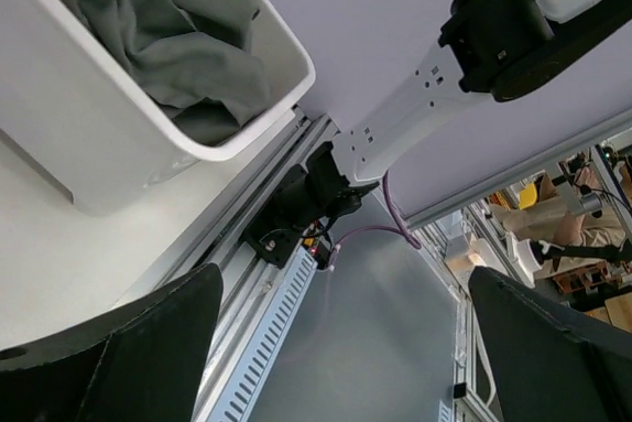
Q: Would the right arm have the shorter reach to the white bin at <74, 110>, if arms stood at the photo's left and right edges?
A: No.
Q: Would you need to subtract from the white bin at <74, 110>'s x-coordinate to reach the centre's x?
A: No.
